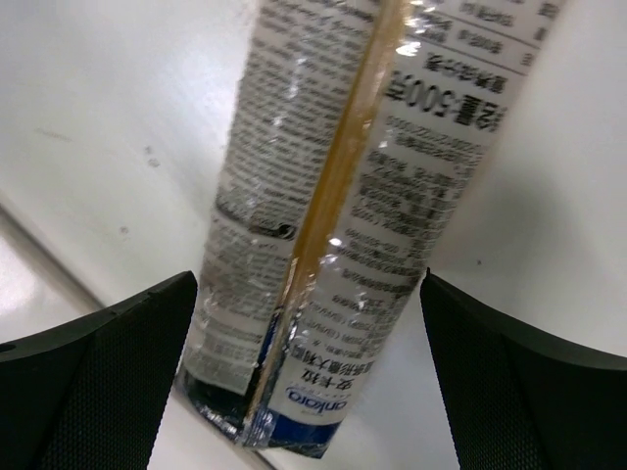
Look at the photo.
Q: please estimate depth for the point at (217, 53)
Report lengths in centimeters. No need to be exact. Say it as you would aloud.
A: Fourteen centimetres
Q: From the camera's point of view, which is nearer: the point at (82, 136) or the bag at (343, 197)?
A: The bag at (343, 197)
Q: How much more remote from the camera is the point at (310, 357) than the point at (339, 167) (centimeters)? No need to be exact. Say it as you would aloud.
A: Three centimetres
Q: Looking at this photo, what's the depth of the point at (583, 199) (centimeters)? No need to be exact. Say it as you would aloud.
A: Fourteen centimetres
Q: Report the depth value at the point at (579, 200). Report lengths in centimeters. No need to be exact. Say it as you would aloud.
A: Fourteen centimetres
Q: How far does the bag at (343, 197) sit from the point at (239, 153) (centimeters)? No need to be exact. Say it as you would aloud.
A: Four centimetres
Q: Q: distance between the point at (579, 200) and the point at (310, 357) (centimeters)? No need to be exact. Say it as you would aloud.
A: Twelve centimetres
